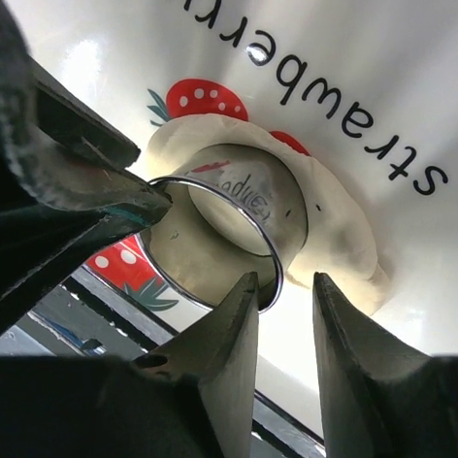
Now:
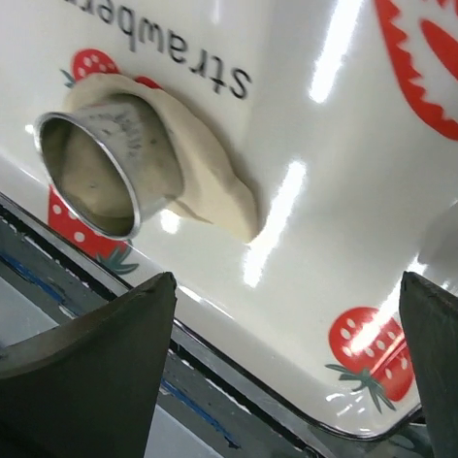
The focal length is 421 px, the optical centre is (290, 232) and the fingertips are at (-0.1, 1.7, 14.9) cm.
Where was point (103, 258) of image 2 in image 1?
[132, 291]
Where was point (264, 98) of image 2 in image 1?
out of view
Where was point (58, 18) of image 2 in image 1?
[172, 34]
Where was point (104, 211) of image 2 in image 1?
[181, 263]
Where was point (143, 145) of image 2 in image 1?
[274, 215]
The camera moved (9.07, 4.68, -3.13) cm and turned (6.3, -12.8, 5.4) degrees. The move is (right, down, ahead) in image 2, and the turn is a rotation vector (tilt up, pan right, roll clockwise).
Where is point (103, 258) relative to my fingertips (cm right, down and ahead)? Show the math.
Same point in image 1: (132, 291)
Lens distortion: small
Without the rotation = (132, 291) rotated by (-6.3, 12.8, -5.4) degrees = (238, 345)
Parallax in x = 238 - 103 = 135 px
Pixels from centre = 238 - 290 = -52 px
Depth = (focal length * move right - pixels from centre * move ahead) / parallax = (421 * 9.07 - (-52) * (-3.13)) / 135 = (3818.47 - 162.76) / 135 = 3655.71 / 135 = 27.1 cm
Right of the camera: about -12.2 cm
Down from the camera: about 1.7 cm
From the fingertips = (right, down, depth) - fingertips = (-12.2, 1.7, 27.1) - (-0.1, 1.7, 14.9) = (-12.1, 0.0, 12.2) cm
Between the fingers? no
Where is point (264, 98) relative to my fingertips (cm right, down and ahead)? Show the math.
Same point in image 1: out of view, so can't triangulate
Depth: about 15.1 cm
Right of the camera = (x - centre x) * depth / focal length = (264 - 290) * 15.1 / 421 = -0.9 cm
Down from the camera = (y - centre y) * depth / focal length = (98 - 232) * 15.1 / 421 = -4.8 cm
From the fingertips = (right, down, depth) - fingertips = (-0.9, -4.8, 15.1) - (-0.1, 1.7, 14.9) = (-0.8, -6.5, 0.2) cm
Between the fingers? no
